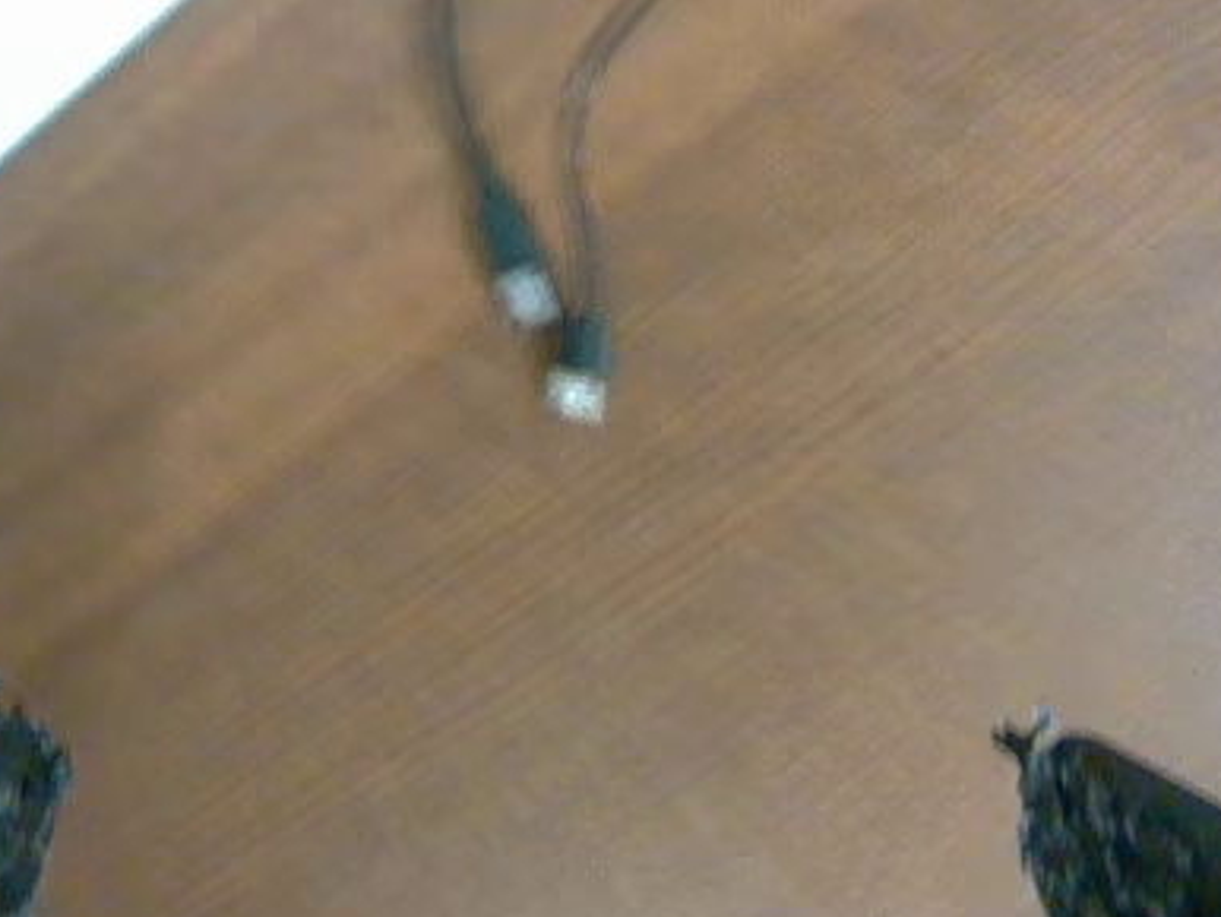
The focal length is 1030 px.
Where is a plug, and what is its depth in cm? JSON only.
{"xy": [577, 377], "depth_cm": 29.4}
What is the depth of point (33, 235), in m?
0.338
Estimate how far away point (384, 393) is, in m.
0.308
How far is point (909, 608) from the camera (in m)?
0.273
